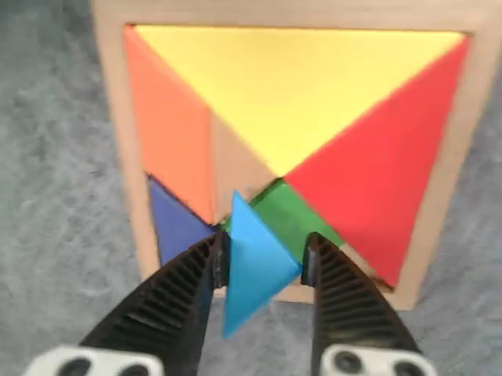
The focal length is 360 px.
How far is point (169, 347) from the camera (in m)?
0.080
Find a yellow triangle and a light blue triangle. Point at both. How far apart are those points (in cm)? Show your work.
Yellow triangle: pixel (288, 88), depth ≈ 11.7 cm
Light blue triangle: pixel (263, 266), depth ≈ 12.5 cm
Difference across the image ≈ 6.1 cm
Depth difference = 12.5 - 11.7 = 0.8 cm
Distance = sqrt(difference across the image^2 + depth difference^2) = sqrt(6.1^2 + 0.8^2) = 6.2 cm
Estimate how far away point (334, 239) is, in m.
0.147
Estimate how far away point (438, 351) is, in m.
0.191
